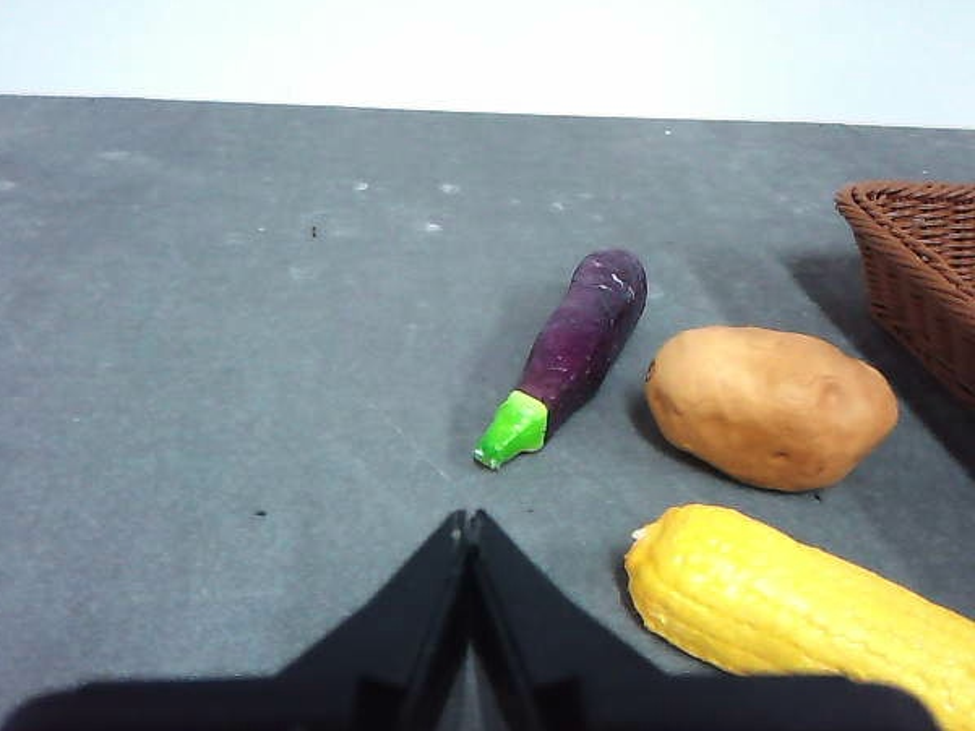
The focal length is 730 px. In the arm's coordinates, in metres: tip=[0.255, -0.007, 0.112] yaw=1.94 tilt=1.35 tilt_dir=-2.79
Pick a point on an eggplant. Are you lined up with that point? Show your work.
Eggplant: at (575, 347)
Spot straight below the gripper: below the picture
Error right in the picture ≈ 0.052 m
Error up in the picture ≈ 0.181 m
Picture right, in the arm's axes = (cos(yaw), sin(yaw)) = (cos(1.94), sin(1.94)) = (-0.361, 0.933)
Picture up, in the arm's axes = (-sin(yaw), cos(yaw)) = (-0.933, -0.361)
Move = error right · picture right + error up · picture up = 0.052 · (-0.361, 0.933) + 0.181 · (-0.933, -0.361) = (-0.188, -0.017) m
New position = tip + move = (0.255, -0.007) + (-0.188, -0.017) = (0.067, -0.024) m
Distance to move = √((-0.188)² + (-0.017)²) = 0.189 m
Lined up (within 0.02 m)? 0.189 ≥ 0.02, so no
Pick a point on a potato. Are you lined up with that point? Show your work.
Potato: at (773, 407)
Spot straight below the gripper: below the picture
Error right in the picture ≈ 0.116 m
Error up in the picture ≈ 0.126 m
Picture right, in the arm's axes = (cos(yaw), sin(yaw)) = (cos(1.94), sin(1.94)) = (-0.361, 0.933)
Picture up, in the arm's axes = (-sin(yaw), cos(yaw)) = (-0.933, -0.361)
Move = error right · picture right + error up · picture up = 0.116 · (-0.361, 0.933) + 0.126 · (-0.933, -0.361) = (-0.159, 0.063) m
New position = tip + move = (0.255, -0.007) + (-0.159, 0.063) = (0.096, 0.056) m
Distance to move = √((-0.159)² + 0.063²) = 0.171 m
Lined up (within 0.02 m)? 0.171 ≥ 0.02, so no
